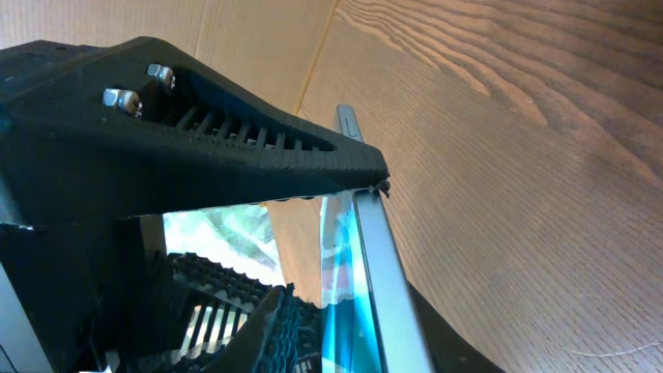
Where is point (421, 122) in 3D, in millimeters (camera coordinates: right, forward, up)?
(97, 350, 65)

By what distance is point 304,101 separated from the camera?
703mm

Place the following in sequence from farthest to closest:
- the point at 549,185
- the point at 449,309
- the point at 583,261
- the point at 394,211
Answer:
the point at 394,211 → the point at 449,309 → the point at 549,185 → the point at 583,261

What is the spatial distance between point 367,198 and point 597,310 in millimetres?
188

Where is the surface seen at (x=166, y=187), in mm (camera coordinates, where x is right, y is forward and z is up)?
(-29, 61, 0)

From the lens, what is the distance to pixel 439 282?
294 millimetres

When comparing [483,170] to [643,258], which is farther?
[483,170]

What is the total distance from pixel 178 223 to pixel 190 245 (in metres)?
0.075

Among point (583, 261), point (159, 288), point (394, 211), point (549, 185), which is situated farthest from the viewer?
point (394, 211)

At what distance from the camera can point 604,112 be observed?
19.9 centimetres

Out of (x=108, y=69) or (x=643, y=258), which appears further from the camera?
(x=643, y=258)

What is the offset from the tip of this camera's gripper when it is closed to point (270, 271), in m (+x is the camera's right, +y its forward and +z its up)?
(-0.170, 0.901, -0.223)

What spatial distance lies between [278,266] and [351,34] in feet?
2.260

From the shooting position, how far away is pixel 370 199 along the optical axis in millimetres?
82

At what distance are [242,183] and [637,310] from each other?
0.214 meters

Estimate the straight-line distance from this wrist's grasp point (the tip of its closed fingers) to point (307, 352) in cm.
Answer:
3.9

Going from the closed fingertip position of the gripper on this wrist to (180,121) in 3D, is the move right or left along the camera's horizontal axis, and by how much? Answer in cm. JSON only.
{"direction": "left", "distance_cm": 3.8}

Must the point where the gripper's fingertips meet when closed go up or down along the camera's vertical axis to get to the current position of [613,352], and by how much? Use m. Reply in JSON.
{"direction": "down", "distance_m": 0.054}

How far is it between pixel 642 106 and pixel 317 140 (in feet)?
0.662

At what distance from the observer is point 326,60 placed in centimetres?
62.4

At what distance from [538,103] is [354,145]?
0.210 m

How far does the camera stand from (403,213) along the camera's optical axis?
1.158 feet

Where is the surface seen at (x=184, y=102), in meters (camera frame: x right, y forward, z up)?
(-0.040, 0.093, 0.023)

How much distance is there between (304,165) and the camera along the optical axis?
0.076 metres

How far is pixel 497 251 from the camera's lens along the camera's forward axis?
248 millimetres

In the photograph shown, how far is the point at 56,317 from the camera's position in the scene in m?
0.077
